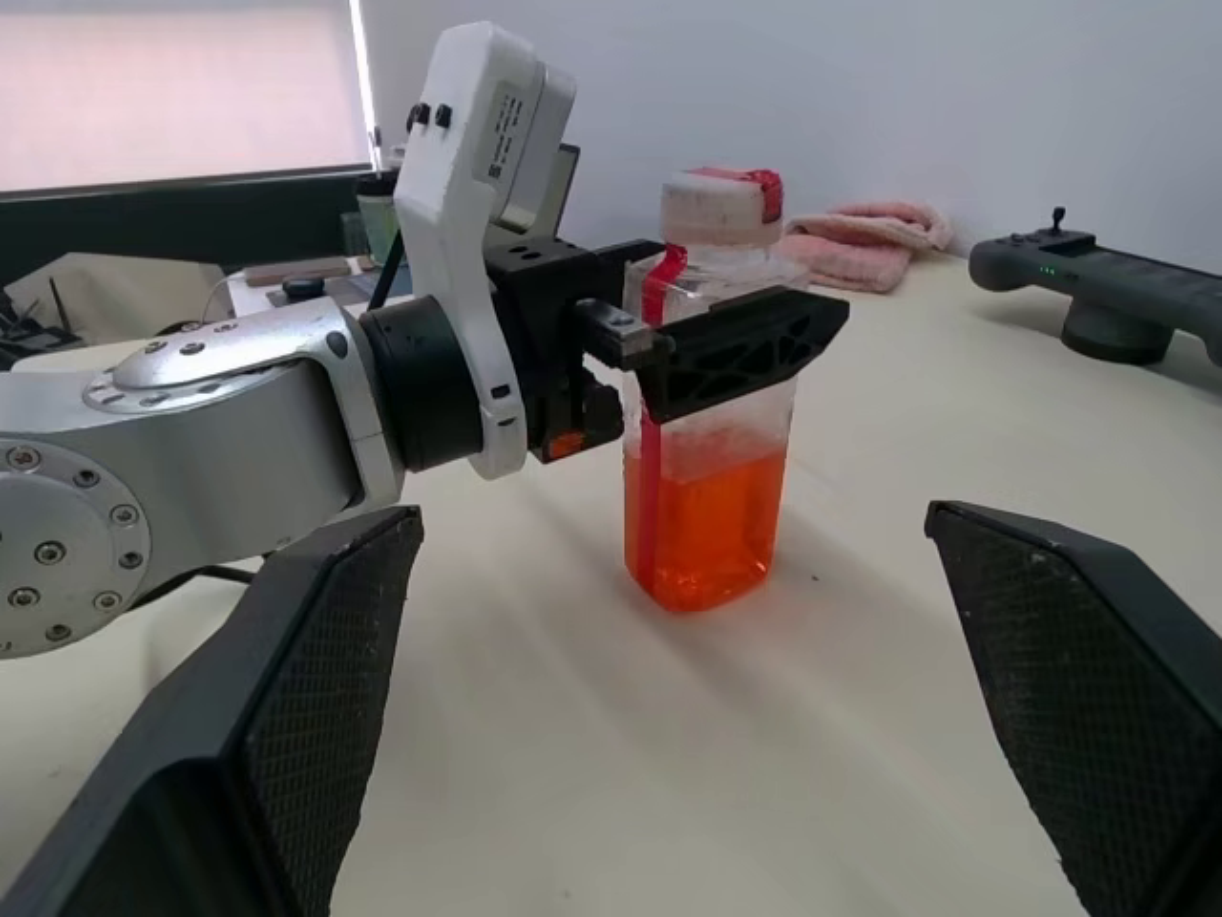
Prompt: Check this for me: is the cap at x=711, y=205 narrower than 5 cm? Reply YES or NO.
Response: YES

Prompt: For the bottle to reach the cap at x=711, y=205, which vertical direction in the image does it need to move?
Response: up

